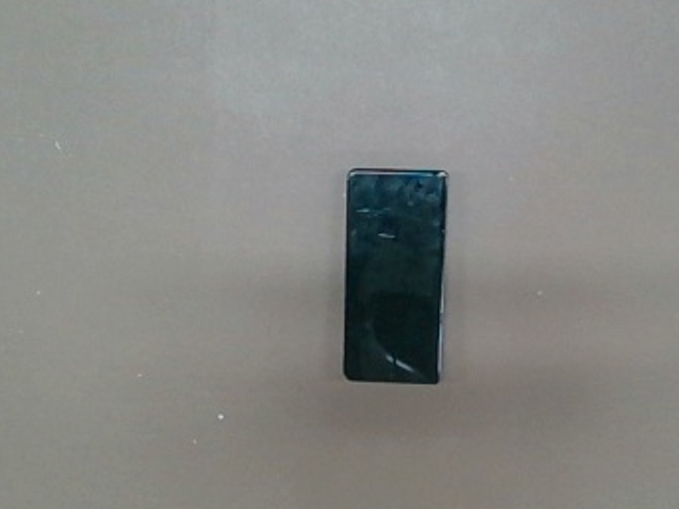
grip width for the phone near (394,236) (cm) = 7.0
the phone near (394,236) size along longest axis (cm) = 15.4
